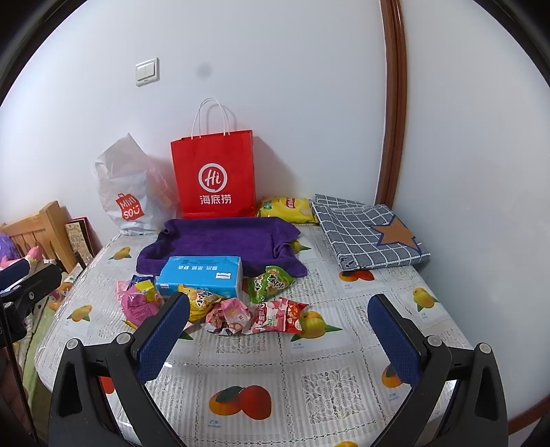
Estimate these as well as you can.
The longest visible dimension of the green packet @ x=264, y=286 is 8.1cm.
The depth of the white plastic bag @ x=136, y=197 is 51.3cm.
Seen from the camera, the green packet @ x=264, y=286 lies at a depth of 36.9cm.
For the red paper bag @ x=215, y=165 versus the blue tissue pack, the deeper object is the red paper bag.
